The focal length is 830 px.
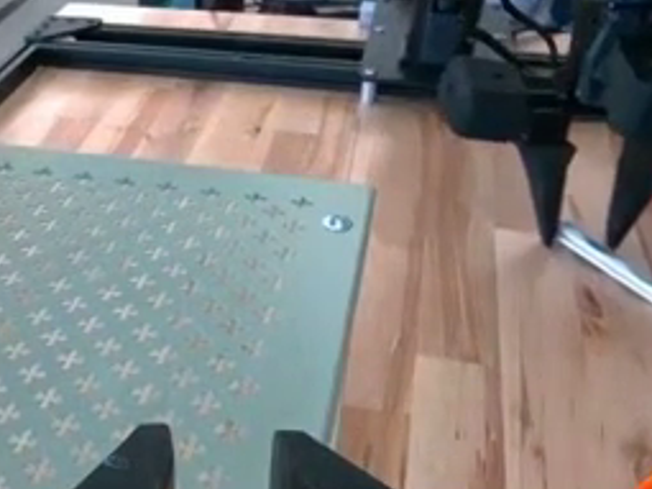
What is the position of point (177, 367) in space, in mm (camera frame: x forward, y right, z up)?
(217, -39, -33)

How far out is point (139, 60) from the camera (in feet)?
2.607

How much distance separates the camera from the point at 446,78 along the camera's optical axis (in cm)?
55.8

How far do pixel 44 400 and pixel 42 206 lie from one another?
0.322 feet

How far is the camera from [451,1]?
73.8 centimetres

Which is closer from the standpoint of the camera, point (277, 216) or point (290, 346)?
point (290, 346)

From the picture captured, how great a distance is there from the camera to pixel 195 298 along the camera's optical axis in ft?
0.799

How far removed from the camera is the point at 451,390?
0.451 meters

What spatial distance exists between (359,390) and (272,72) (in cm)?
42.0

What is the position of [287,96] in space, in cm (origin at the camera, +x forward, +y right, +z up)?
(76.1, -3.7, 13.0)

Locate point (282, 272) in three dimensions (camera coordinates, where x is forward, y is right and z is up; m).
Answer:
(0.259, -0.014, -0.009)

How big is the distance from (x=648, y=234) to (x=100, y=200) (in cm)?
42.5

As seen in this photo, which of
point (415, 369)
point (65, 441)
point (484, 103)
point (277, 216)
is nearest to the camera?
point (65, 441)

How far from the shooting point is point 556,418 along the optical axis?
44.2cm

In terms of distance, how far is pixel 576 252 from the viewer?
1.887ft

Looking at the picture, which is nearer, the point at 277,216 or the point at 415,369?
the point at 277,216

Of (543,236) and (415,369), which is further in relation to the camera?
(543,236)

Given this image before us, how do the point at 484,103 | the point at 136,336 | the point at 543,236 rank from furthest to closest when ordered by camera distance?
the point at 543,236 → the point at 484,103 → the point at 136,336

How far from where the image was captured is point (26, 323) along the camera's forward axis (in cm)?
22.6

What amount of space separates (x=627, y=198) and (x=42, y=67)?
21.06 inches

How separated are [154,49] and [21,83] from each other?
13.3 centimetres

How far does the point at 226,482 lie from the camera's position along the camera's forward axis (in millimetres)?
186

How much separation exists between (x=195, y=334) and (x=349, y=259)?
60 mm
